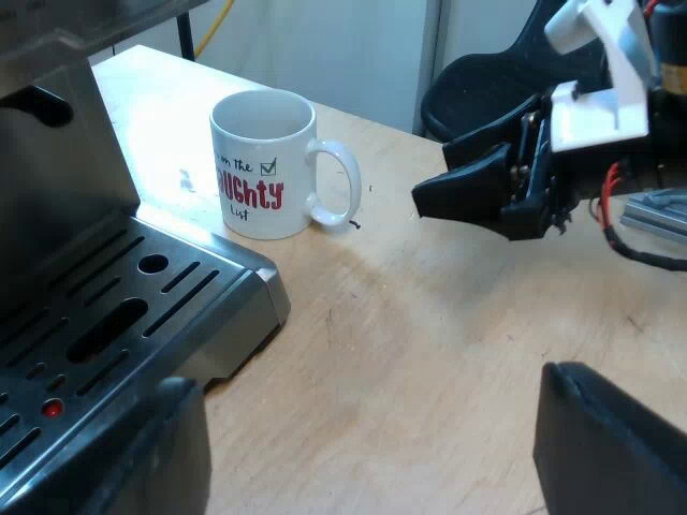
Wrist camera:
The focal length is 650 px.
depth of point x=45, y=27
Round it. Write numbers in words.

Nine inches

How far do you reckon point x=576, y=428 is from point x=271, y=442? Round it. Write numbers in words.

Twelve inches

How far is point x=227, y=429 located from point x=625, y=357? Round it. Write numbers in words.

Eleven inches

Which sits closer to the camera, point x=625, y=357 or point x=576, y=428, in this frame?

Point x=576, y=428

